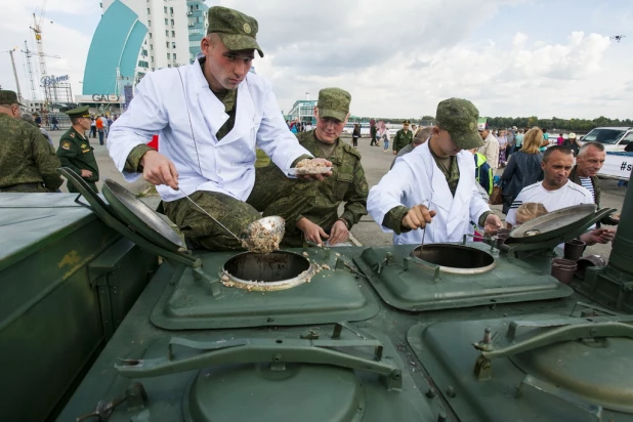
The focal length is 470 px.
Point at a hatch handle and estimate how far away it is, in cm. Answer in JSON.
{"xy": [262, 355], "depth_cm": 86.3}
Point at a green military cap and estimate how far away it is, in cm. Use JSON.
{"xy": [234, 29], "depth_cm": 150.7}
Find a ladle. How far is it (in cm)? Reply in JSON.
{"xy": [252, 228], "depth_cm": 137.9}
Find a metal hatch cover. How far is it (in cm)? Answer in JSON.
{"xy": [263, 305], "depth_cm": 113.9}
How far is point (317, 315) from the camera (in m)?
1.15
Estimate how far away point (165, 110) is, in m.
1.58
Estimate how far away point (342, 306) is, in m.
1.18
